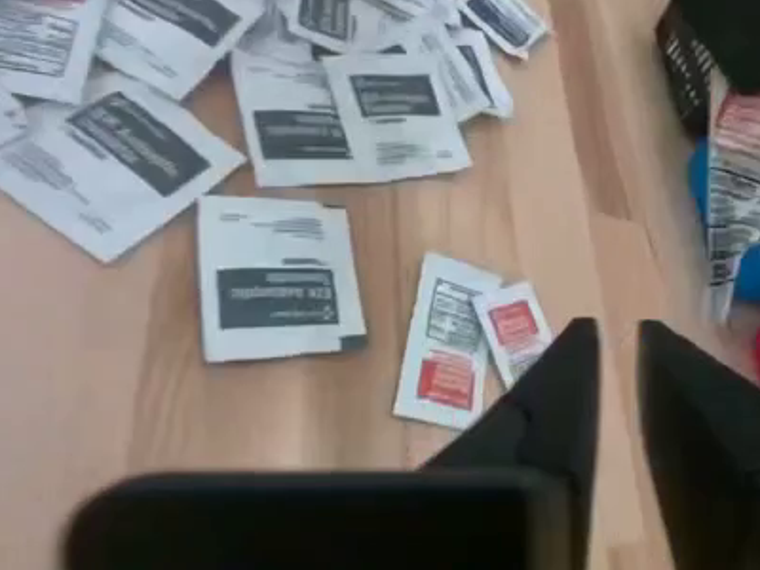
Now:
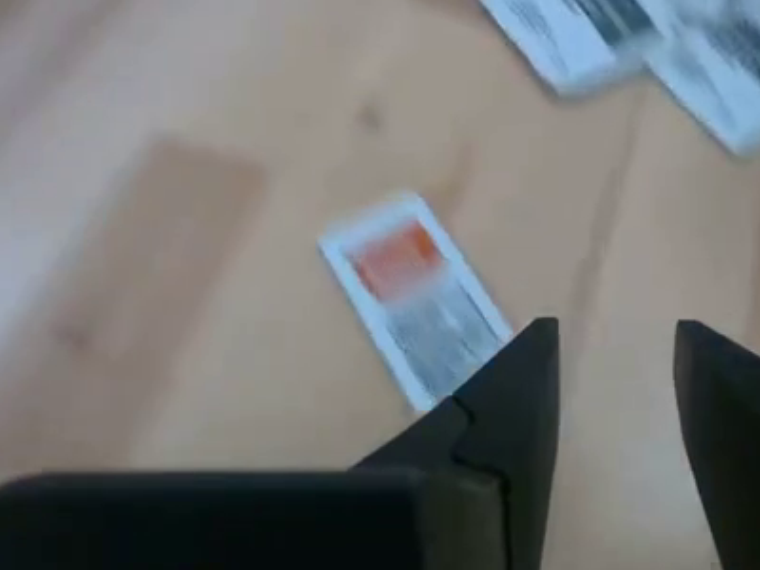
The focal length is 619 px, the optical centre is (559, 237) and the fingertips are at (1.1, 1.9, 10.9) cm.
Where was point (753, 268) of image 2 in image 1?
[134, 383]
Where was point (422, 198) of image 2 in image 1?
out of view
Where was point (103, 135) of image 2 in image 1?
out of view
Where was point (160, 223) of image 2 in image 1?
out of view
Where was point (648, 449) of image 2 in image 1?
out of view
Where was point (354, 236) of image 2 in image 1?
out of view
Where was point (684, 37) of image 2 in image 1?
[29, 126]
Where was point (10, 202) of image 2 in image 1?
out of view
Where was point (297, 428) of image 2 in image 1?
out of view
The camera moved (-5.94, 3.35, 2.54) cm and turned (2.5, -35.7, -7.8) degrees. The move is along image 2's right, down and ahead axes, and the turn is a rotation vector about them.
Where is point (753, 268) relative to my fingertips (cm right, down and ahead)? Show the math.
Match in image 1: (134, 383)
Lens distortion: small
With the camera's turn undone = (134, 383) rotated by (-2.5, 35.7, 7.8) degrees = (556, 358)
Parallax in x = 556 - 753 = -197 px
Pixels from centre = 556 - 559 = -3 px
Depth = (focal length × move right - pixels from centre × move ahead) / parallax = (619 × (-5.94) - (-3) × 2.54) / (-197) = (-3676.86 - (-7.62)) / (-197) = -3669.24 / (-197) = 18.6 cm
Right of the camera = (x - centre x) × depth / focal length = (753 - 559) × 18.6 / 619 = 5.8 cm
Down from the camera = (y - centre y) × depth / focal length = (268 - 237) × 18.6 / 619 = 0.9 cm
From the fingertips = (right, down, depth) - fingertips = (5.8, 0.9, 18.6) - (1.1, 1.9, 10.9) = (4.7, -1.0, 7.7) cm
If I closed now, would that point be between the fingertips? no
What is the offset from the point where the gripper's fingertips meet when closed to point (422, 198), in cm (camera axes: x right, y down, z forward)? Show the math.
Match in image 1: out of view, so can't triangulate
Estimated depth ≈ 17.5 cm
Right of the camera = (x - centre x) × depth / focal length = (422 - 559) × 17.5 / 619 = -3.9 cm
Down from the camera = (y - centre y) × depth / focal length = (198 - 237) × 17.5 / 619 = -1.1 cm
From the fingertips = (right, down, depth) - fingertips = (-3.9, -1.1, 17.5) - (1.1, 1.9, 10.9) = (-5.0, -3.0, 6.6) cm
If I closed now, would that point be between the fingertips? no
